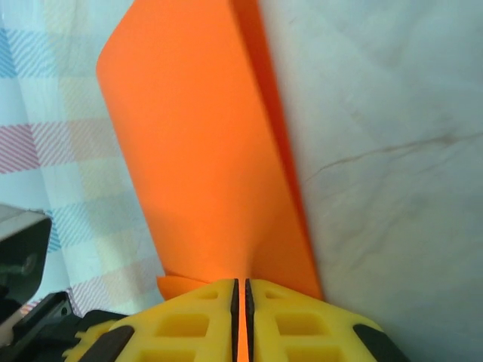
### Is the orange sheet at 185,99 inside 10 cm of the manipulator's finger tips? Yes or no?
Yes

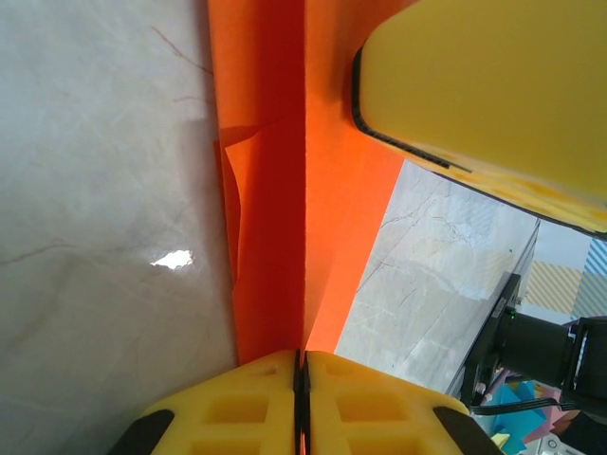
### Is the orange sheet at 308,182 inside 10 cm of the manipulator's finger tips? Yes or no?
Yes

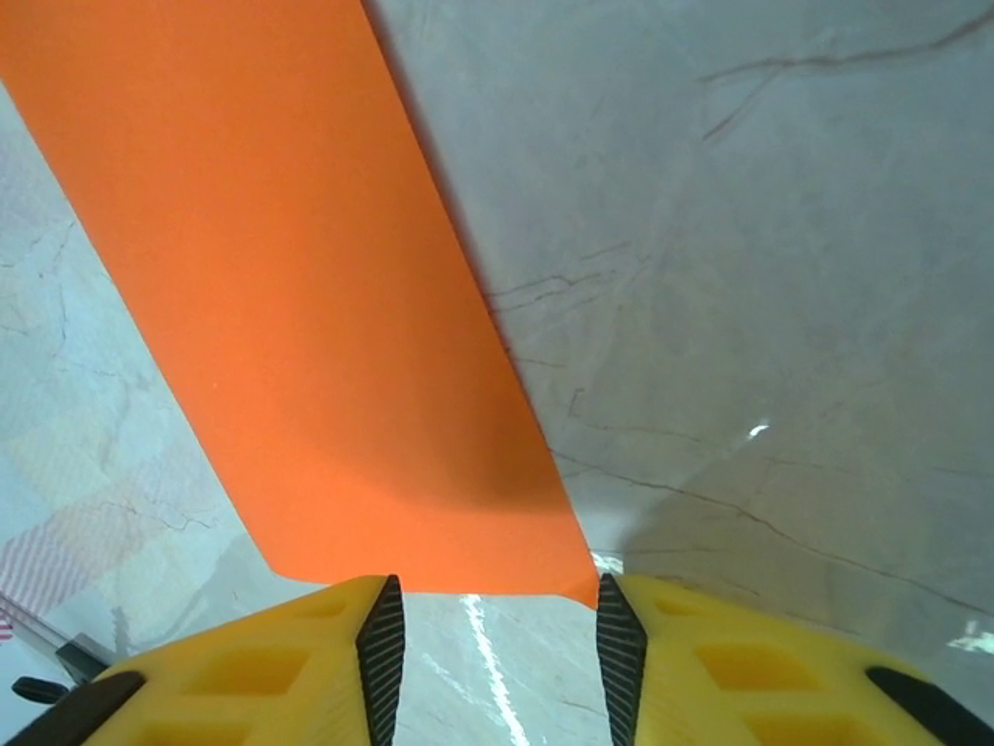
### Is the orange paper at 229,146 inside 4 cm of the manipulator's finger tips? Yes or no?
No

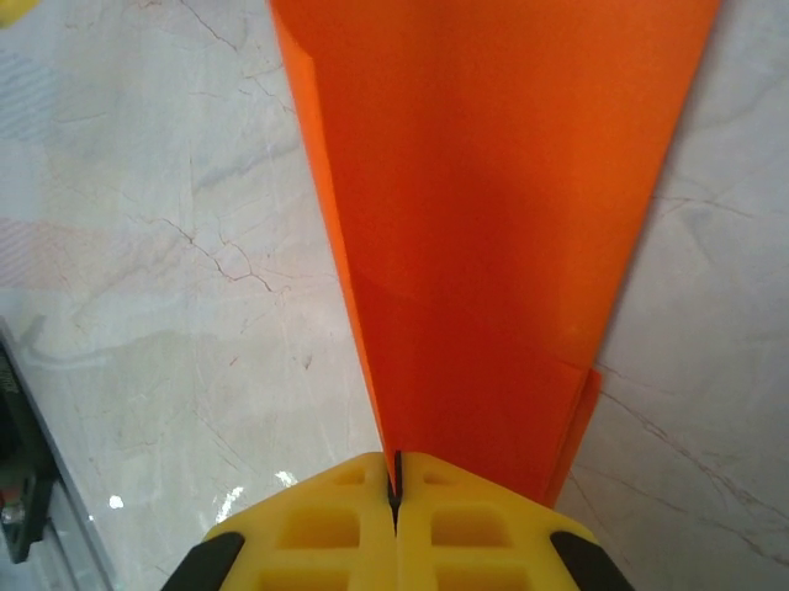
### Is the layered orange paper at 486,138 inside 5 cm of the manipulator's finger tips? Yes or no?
No

